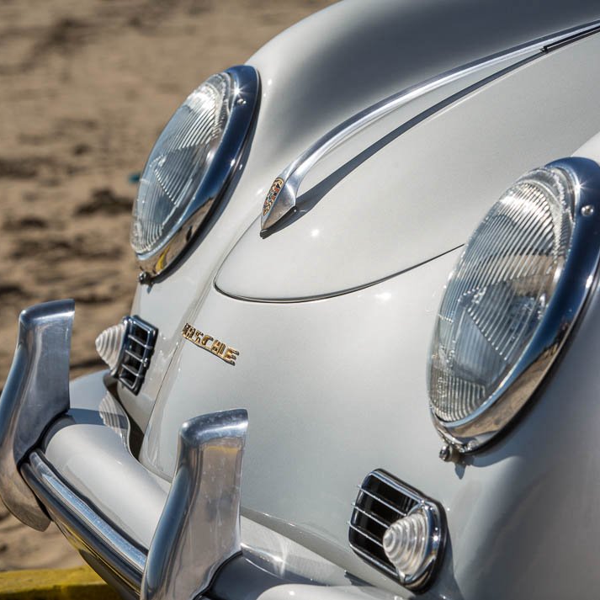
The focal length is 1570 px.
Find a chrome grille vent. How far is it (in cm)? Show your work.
Pixel: (379, 519)
Edge pixels: (379, 470), (389, 576)
Span in the image = sqrt((389 - 379)**2 + (576 - 470)**2) = 106 px
Actual span ~ 6.9 cm
Depth = focal length * actual span / span in the image = 1570 * 6.9 / 106 = 102.2 cm
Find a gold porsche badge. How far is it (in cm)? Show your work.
Pixel: (209, 344)
Edge pixels: (183, 328), (235, 358)
Span in the image = sqrt((235 - 183)**2 + (358 - 328)**2) = 60 px
Actual span ~ 4.6 cm
Depth = focal length * actual span / span in the image = 1570 * 4.6 / 60 = 120.4 cm
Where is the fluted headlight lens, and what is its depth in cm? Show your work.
Pixel: (515, 297)
Edge pixels: (450, 435), (582, 160)
Span in the image = sqrt((582 - 450)**2 + (435 - 160)**2) = 305 px
Actual span ~ 19.0 cm
Depth = focal length * actual span / span in the image = 1570 * 19.0 / 305 = 97.8 cm
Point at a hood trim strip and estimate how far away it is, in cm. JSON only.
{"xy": [403, 98], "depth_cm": 132.0}
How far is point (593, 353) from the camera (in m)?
0.938
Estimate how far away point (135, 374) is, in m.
1.288
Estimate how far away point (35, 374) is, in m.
1.222
